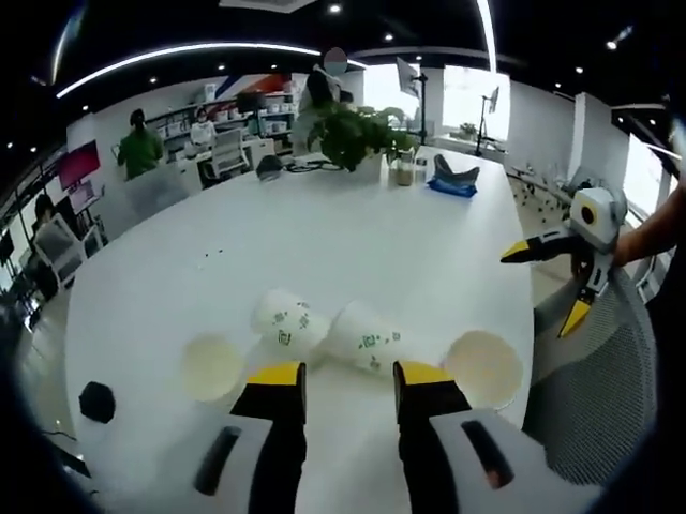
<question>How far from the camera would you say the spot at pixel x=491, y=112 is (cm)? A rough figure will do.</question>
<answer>Looks like 203 cm.</answer>
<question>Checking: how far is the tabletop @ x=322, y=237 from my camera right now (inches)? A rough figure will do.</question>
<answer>Roughly 19 in.</answer>
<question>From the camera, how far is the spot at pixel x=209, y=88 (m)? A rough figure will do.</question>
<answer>The depth is 3.28 m.</answer>
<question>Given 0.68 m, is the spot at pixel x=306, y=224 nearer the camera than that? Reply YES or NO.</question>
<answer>YES</answer>
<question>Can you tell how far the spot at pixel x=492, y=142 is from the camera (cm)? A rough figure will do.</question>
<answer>Depth: 258 cm.</answer>
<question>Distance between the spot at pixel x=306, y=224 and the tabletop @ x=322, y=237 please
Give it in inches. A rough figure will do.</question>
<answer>I get 3 in.</answer>
